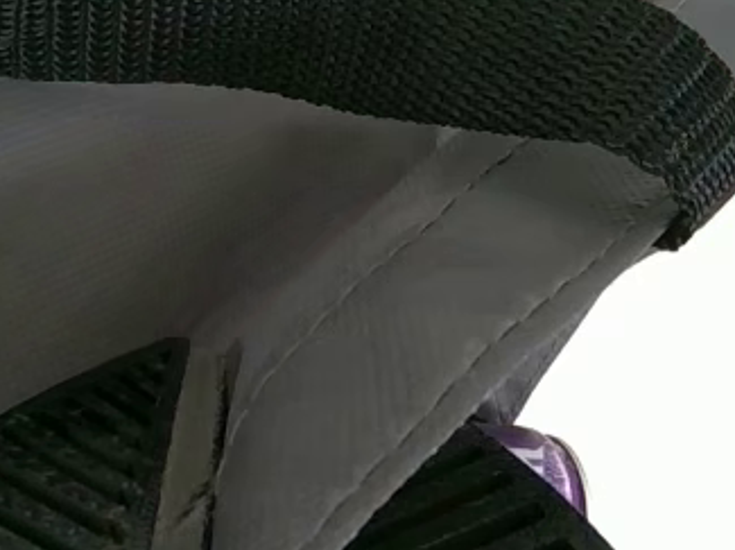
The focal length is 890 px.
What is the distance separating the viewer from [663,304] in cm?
48.0

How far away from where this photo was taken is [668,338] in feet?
1.56

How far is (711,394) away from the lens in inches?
18.82

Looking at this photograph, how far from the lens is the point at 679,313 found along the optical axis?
483 mm

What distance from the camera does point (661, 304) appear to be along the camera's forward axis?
479 millimetres
